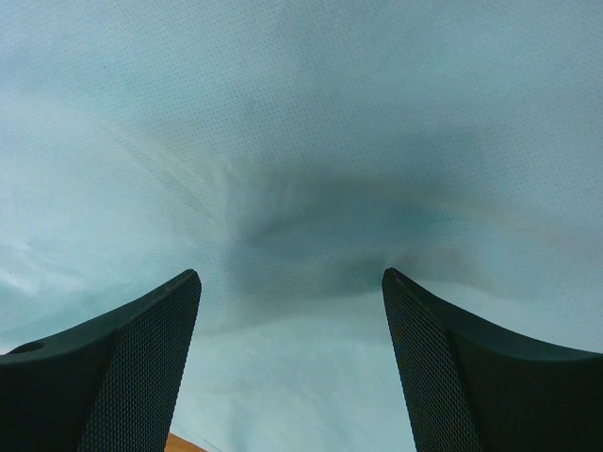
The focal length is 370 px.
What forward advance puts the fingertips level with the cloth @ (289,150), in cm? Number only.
3.2
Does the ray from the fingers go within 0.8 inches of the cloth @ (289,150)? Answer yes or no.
No
